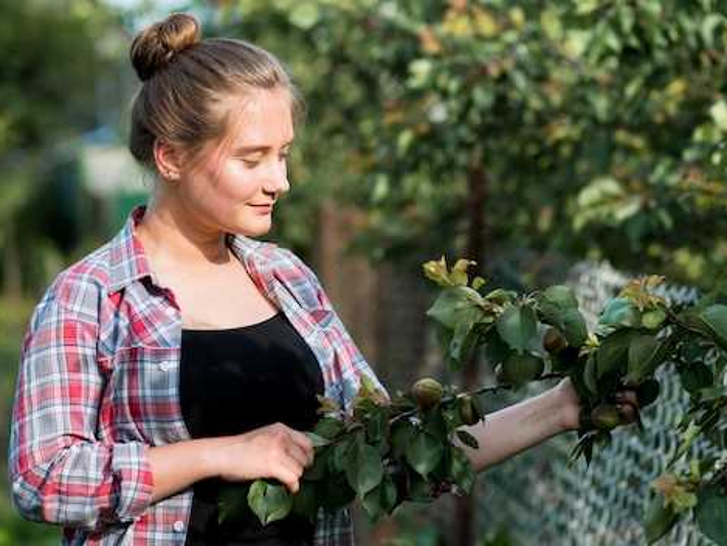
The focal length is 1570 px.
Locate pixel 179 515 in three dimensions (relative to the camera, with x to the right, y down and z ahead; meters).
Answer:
(-0.28, 0.37, 2.42)

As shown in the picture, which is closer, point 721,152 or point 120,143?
point 721,152

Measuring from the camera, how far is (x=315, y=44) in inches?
236

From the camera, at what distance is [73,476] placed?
7.56 feet

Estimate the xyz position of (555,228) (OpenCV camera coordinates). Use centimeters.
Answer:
(61, -14, 501)

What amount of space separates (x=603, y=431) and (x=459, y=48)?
8.81 ft

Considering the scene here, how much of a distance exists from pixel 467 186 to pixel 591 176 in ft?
3.65

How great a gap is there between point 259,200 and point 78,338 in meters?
0.36

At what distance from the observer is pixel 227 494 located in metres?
2.32

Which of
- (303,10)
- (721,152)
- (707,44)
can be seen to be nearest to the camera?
(721,152)

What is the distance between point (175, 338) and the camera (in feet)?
8.08

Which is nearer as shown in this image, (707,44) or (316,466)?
(316,466)

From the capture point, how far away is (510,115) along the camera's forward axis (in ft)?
16.1

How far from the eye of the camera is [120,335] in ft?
8.04

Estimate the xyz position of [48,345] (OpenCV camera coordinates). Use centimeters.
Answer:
(-48, 11, 239)

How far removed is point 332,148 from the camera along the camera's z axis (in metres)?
7.36

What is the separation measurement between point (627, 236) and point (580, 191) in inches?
14.1

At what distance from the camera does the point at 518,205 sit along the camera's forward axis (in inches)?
215

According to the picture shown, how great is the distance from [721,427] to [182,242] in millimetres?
927

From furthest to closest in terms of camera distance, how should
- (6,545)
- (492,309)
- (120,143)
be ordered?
(120,143)
(6,545)
(492,309)

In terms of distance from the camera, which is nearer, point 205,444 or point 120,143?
point 205,444

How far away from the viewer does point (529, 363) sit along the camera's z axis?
2071 millimetres

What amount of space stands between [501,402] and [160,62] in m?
2.62
